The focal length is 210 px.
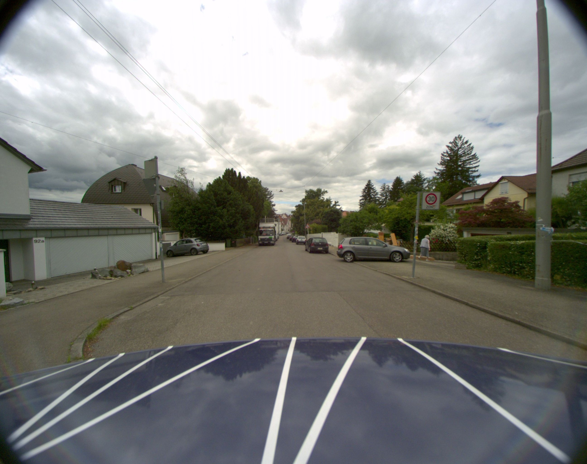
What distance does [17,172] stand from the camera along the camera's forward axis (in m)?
10.2

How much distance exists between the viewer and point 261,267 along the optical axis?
1071cm

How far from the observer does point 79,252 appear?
12.0m

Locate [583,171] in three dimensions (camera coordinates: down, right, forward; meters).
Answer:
(-5.66, 26.06, 18.63)

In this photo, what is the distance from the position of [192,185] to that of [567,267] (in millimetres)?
27475

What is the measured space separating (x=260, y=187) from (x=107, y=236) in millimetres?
49421

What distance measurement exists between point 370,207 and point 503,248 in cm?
2924

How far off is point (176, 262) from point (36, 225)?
6.57 metres

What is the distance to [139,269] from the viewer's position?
8700mm

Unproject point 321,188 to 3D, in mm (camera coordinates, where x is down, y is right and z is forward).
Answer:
(-13545, 7850, 61085)

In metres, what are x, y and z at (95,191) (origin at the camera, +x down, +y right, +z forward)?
(-5.18, -23.94, 24.82)

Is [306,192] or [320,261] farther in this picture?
[306,192]

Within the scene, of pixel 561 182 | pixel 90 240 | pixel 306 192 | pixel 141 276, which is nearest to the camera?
pixel 141 276

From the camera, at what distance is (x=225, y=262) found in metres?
12.8

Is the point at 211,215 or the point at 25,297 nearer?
the point at 25,297

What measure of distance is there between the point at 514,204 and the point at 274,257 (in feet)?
56.5

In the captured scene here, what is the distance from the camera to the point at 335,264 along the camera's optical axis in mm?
11231

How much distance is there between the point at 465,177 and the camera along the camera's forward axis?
194 ft

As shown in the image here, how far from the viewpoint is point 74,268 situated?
11.7m

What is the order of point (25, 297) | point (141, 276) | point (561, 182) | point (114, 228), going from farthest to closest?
point (561, 182) > point (114, 228) > point (141, 276) > point (25, 297)

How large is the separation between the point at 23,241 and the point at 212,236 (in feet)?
48.5

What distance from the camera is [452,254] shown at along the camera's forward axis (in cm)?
1489

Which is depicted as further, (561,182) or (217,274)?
(561,182)
